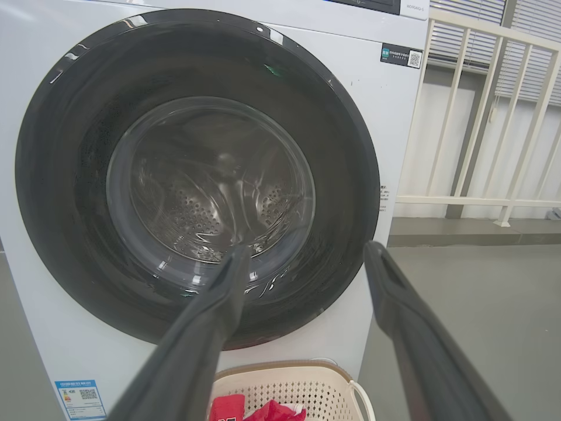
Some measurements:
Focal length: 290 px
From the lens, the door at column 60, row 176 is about 0.376m away.
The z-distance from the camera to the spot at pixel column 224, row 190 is 0.480m.
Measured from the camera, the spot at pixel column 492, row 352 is 0.753m away.
